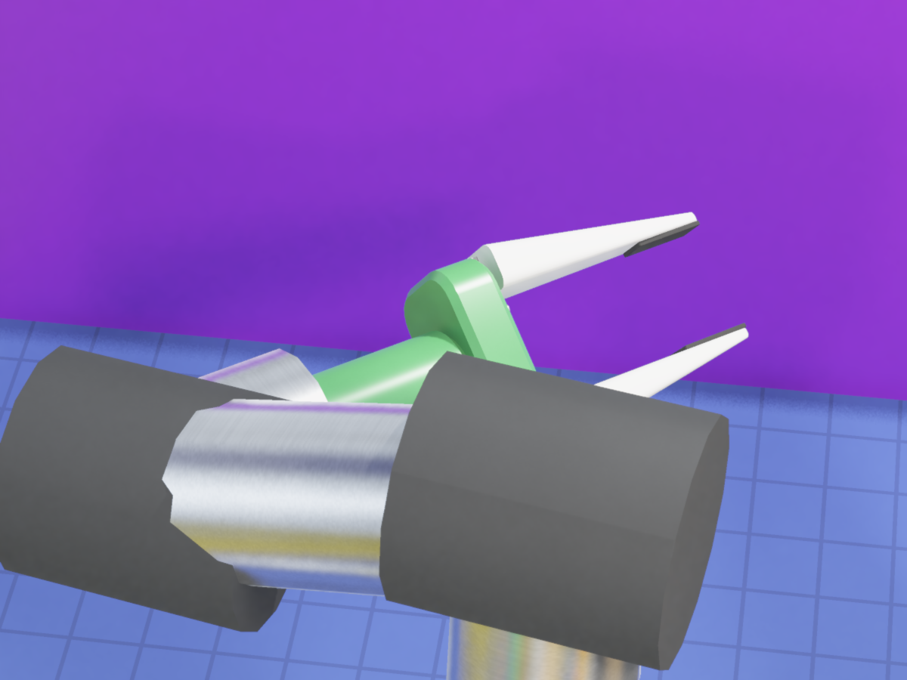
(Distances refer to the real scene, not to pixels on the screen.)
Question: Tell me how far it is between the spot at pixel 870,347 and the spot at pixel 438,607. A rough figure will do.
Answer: Around 0.6 meters.

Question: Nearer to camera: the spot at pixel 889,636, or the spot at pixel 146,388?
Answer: The spot at pixel 146,388, I think.

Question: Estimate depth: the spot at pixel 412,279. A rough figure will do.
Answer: About 1.6 meters.

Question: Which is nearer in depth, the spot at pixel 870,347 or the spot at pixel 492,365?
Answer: Closer: the spot at pixel 492,365

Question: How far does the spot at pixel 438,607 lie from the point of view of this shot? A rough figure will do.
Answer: That's 1.0 meters.

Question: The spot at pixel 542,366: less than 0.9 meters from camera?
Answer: No.

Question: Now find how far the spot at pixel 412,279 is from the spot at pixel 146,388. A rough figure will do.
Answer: Around 0.5 meters.

